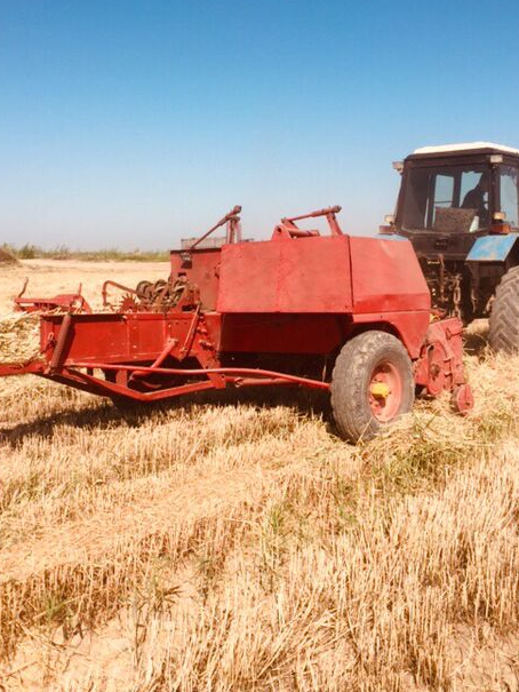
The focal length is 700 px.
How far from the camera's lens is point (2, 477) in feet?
13.1

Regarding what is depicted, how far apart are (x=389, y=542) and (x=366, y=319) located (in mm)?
1986

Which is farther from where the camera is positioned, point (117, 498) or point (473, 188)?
point (473, 188)

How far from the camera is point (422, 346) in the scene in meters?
5.41

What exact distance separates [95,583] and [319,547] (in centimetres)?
97

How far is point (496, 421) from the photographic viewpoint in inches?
202

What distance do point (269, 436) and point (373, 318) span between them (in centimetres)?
111

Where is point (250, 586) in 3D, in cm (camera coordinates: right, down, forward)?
(-3, 93, 270)

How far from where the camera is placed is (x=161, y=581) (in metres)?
2.87

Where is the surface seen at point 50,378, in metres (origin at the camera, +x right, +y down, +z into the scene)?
(-1.30, 0.20, 4.34)

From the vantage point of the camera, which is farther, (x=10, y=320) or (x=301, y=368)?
(x=301, y=368)

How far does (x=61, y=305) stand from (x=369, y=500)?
2.43 m

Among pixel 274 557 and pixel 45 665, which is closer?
pixel 45 665

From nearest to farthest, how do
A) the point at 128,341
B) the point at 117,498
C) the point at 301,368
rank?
the point at 117,498
the point at 128,341
the point at 301,368

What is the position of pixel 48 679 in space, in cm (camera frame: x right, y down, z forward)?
(-69, 110, 228)

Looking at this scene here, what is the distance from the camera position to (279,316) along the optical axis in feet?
16.6

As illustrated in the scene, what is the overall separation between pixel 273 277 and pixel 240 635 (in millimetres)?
2826

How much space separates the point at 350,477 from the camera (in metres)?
4.04

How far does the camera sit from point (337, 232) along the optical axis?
495 centimetres

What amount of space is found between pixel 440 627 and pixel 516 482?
5.02ft

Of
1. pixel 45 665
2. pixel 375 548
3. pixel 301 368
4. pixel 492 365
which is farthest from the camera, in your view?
pixel 492 365

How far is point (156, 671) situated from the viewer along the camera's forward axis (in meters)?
2.20

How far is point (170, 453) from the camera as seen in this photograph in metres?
4.56
